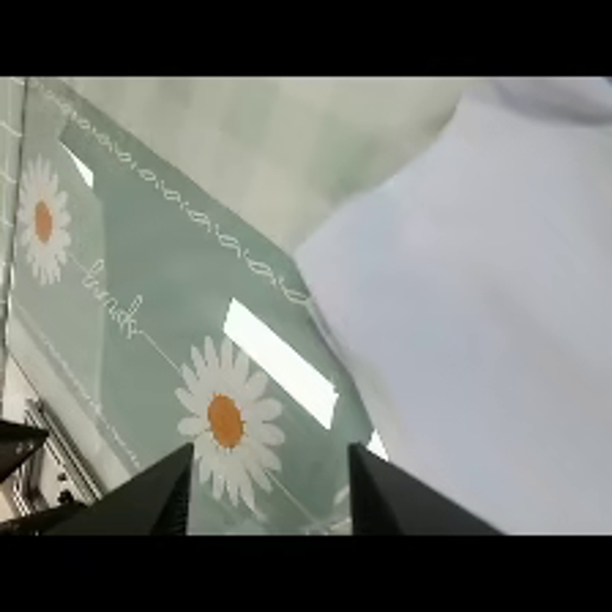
Tell which is farther away: pixel (457,127) or pixel (367,457).
pixel (457,127)
Tell which is farther away: pixel (66,282) or pixel (531,127).
pixel (66,282)
Tell which is farther away: pixel (569,154) or pixel (159,433).
pixel (159,433)
Tell me how far into the scene pixel (178,266) sits, measured from the camera. Answer in inches. Round it. Number only.
18
I need the actual distance from pixel (531,127) to pixel (367,457), not the on-screen one. Answer in inches. Round it. Number only.
6
I'm wondering how far pixel (159,433) is from pixel (178,266). Answer in inches. Round it. Number only.
6
